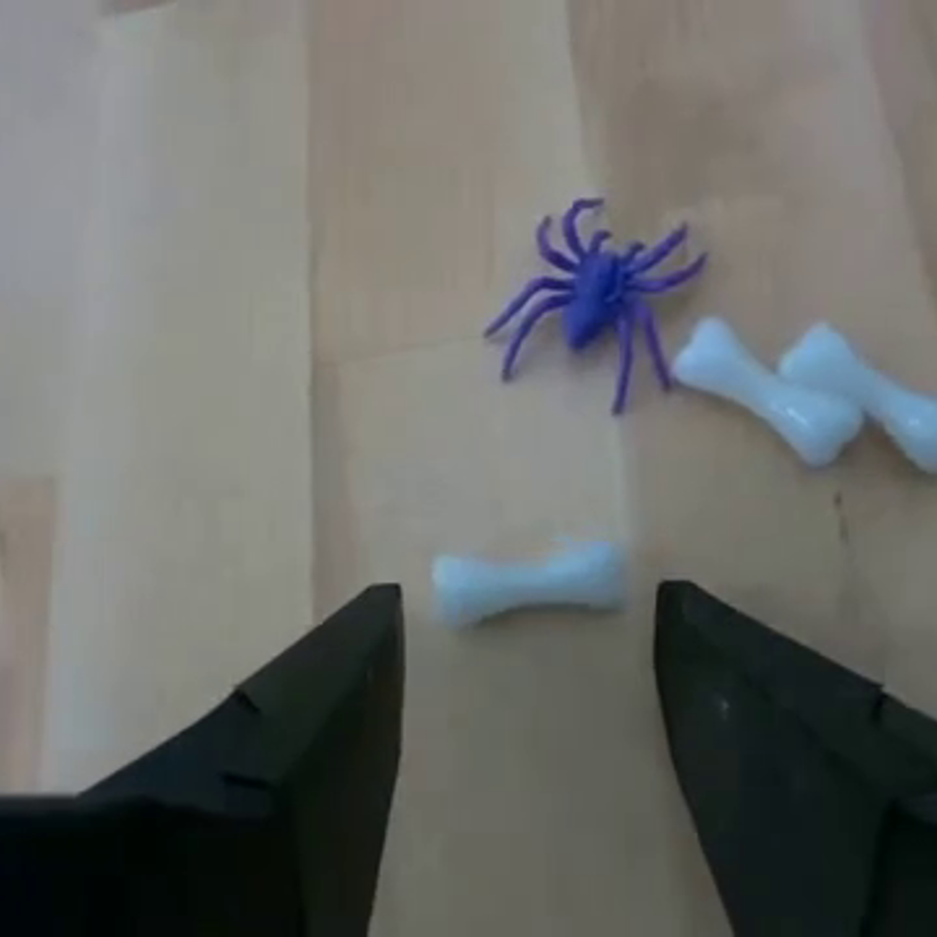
What's the gripper-frame vertical offset between the gripper's line and the small white bone seen at 527,579?
4 millimetres up

If I want the fingers aimed exactly at the purple spider seen at 594,290, how do I shift them without going forward?
10 millimetres to the right, then 39 millimetres up

How deep is the purple spider seen at 594,290 relative to the fingertips, in the gripper's pointing direction?
about 25 millimetres

